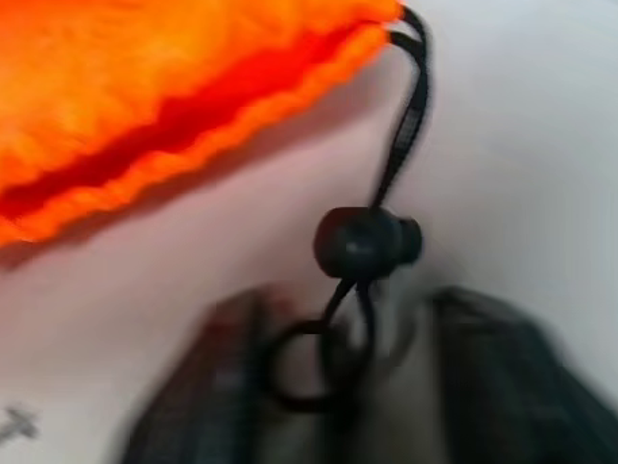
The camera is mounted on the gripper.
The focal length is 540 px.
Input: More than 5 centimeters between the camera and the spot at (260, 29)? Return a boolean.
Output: true
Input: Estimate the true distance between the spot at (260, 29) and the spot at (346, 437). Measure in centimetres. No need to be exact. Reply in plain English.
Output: Best guess: 7 centimeters.
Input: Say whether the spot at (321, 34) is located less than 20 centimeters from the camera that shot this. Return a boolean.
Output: true
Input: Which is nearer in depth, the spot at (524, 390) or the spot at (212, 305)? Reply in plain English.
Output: I'd say the spot at (524, 390).
